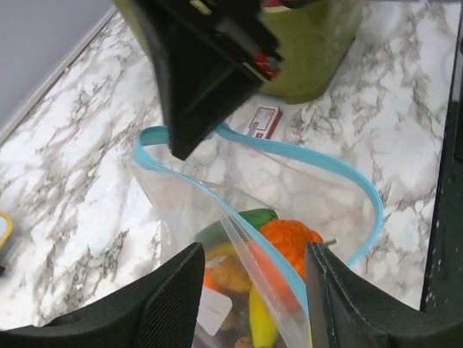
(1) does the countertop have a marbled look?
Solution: yes, it's white with grey marble-like veins.
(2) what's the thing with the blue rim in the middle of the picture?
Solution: it's a clear, see-through bag or container with colorful items inside.
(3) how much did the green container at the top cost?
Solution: can't tell from the photo.
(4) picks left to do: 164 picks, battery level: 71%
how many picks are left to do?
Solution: 164 picks
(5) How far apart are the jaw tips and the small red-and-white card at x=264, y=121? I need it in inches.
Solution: 16.2 inches
